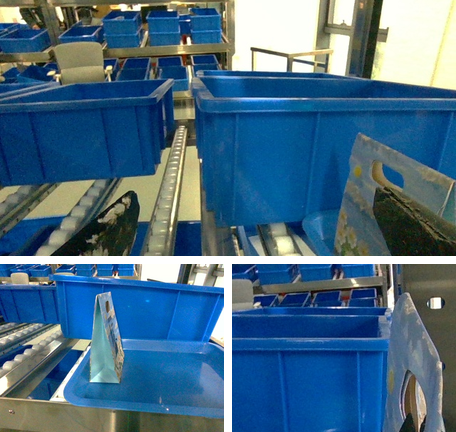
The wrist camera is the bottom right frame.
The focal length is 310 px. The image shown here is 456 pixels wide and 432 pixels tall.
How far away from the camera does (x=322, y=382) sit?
0.412 m

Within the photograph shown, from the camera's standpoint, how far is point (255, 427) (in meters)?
0.437

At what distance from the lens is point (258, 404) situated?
429 millimetres

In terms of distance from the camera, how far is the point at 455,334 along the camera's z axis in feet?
0.841

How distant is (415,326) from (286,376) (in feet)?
1.070

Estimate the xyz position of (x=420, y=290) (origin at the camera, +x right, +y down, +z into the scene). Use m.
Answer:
(0.057, -0.042, 0.223)

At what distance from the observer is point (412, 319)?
11.4cm

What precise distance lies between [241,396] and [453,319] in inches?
12.05

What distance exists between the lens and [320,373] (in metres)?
0.409

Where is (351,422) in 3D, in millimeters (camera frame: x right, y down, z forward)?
(10, 101, 421)

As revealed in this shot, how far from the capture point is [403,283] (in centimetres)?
23.1

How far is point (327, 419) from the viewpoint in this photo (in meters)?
0.424

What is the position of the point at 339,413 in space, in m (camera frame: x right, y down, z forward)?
(-0.006, 0.089, 0.420)

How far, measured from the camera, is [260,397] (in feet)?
1.398
